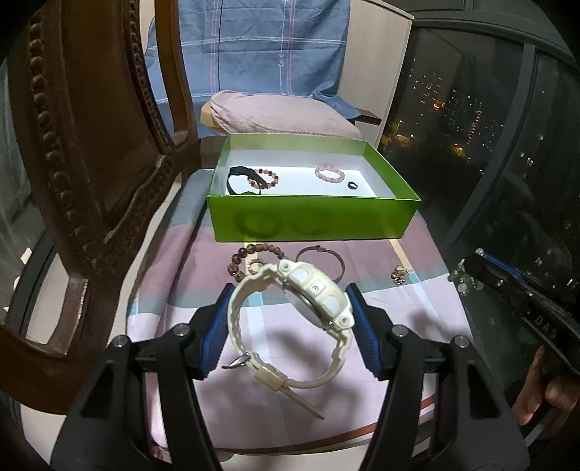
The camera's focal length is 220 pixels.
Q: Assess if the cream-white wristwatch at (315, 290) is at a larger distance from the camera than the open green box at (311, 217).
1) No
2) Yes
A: 1) No
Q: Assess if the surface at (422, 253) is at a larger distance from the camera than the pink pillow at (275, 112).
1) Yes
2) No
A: 2) No
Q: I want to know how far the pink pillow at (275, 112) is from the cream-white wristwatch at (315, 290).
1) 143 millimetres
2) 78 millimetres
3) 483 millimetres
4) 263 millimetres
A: 3) 483 millimetres
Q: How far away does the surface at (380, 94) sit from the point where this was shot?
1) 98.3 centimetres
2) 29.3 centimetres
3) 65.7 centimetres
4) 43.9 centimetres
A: 1) 98.3 centimetres
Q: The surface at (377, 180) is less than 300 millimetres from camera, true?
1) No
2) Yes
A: 1) No
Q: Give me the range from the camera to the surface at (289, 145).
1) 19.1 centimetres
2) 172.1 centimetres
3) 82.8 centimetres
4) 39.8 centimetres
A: 4) 39.8 centimetres
